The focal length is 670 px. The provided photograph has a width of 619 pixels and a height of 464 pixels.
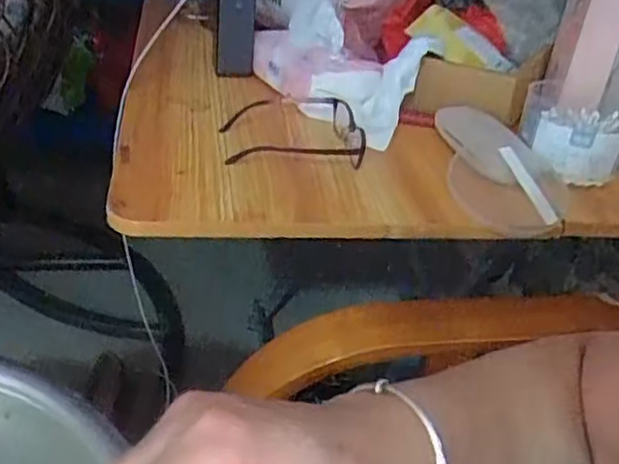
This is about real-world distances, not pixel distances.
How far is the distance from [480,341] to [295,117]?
0.339 meters

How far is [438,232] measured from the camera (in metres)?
0.629

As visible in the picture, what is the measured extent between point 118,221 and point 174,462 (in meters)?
0.392

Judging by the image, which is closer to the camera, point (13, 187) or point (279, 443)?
point (279, 443)

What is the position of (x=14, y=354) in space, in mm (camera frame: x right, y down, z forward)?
(-661, 274, 1476)

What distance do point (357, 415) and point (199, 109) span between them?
61.5cm

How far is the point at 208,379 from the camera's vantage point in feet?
5.428

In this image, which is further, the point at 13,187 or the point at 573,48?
the point at 13,187

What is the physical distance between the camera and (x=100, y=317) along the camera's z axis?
152.5 centimetres

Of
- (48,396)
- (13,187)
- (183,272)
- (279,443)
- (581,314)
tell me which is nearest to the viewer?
(279,443)

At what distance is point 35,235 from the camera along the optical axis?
5.582ft

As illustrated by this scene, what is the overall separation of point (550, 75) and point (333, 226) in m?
0.373

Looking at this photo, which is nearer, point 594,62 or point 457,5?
point 594,62

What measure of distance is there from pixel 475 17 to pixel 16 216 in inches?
50.53

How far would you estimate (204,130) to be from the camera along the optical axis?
0.762m

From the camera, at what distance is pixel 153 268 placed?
146.5 cm

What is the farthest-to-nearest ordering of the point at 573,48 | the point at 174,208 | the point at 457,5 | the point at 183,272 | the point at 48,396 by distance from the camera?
1. the point at 183,272
2. the point at 457,5
3. the point at 573,48
4. the point at 174,208
5. the point at 48,396

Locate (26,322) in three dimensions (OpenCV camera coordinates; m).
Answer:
(-0.639, 0.205, 1.490)

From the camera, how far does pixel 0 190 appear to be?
1.698 m

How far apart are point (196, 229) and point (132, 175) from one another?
101mm

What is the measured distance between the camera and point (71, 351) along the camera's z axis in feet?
4.900

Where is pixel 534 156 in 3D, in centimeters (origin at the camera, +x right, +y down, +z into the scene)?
(23.7, -8.0, 71.2)

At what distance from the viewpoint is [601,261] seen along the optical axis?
1.088 m
